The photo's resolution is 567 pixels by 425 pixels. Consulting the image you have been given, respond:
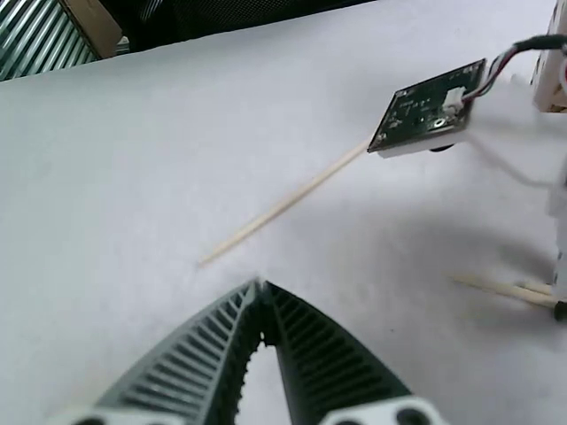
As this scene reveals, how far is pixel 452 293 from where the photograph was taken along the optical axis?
0.214 metres

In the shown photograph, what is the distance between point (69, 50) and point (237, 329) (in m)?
1.020

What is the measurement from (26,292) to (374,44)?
0.339 metres

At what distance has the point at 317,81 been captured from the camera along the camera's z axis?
1.134ft

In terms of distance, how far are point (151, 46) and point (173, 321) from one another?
0.601 m

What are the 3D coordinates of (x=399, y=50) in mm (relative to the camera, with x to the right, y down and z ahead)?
(101, -141, 349)

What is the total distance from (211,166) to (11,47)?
2.200ft

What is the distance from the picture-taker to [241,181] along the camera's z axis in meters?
0.292

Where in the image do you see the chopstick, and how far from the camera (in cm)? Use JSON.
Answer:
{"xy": [283, 205], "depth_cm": 27.0}

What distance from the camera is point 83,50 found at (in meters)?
0.967

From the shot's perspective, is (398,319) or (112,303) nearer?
(398,319)

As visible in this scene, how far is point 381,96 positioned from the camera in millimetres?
318

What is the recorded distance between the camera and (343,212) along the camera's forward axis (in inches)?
10.17

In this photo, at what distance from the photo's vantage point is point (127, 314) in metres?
0.244

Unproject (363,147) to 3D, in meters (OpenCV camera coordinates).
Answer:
(0.058, -0.047, 0.288)

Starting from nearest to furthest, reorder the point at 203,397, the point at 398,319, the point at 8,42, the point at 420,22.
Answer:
the point at 203,397 → the point at 398,319 → the point at 420,22 → the point at 8,42

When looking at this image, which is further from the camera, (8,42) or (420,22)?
(8,42)

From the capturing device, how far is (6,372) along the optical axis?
23.6 cm
